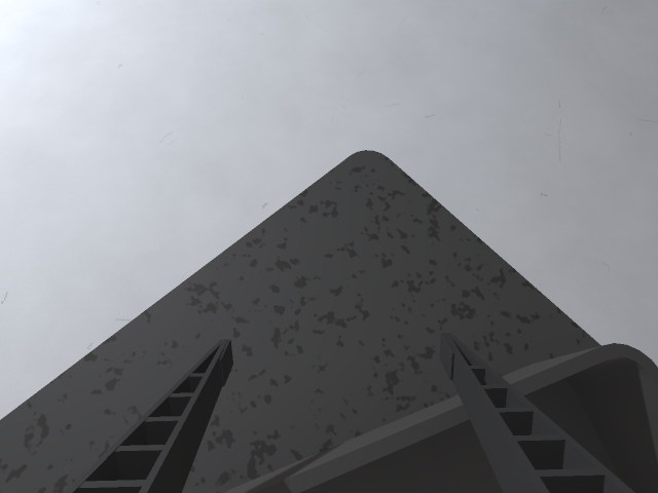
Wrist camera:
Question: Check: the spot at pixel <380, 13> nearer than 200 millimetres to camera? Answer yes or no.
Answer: no

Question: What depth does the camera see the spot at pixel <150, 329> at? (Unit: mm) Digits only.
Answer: 207

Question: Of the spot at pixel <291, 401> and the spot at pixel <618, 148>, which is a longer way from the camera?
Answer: spot at pixel <618, 148>

